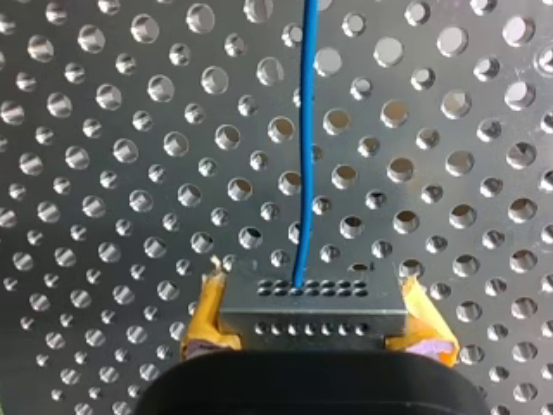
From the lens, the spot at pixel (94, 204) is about 21.1 centimeters away.
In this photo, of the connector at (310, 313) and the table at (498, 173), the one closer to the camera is the connector.
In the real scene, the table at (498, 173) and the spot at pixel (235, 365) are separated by 13.2 centimeters, point to point.
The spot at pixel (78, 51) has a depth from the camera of 18.9 centimeters.
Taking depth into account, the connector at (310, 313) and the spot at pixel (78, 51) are 13.4 centimeters apart.
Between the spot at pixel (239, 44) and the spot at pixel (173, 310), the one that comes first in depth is the spot at pixel (239, 44).
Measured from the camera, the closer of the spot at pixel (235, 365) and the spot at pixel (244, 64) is the spot at pixel (235, 365).
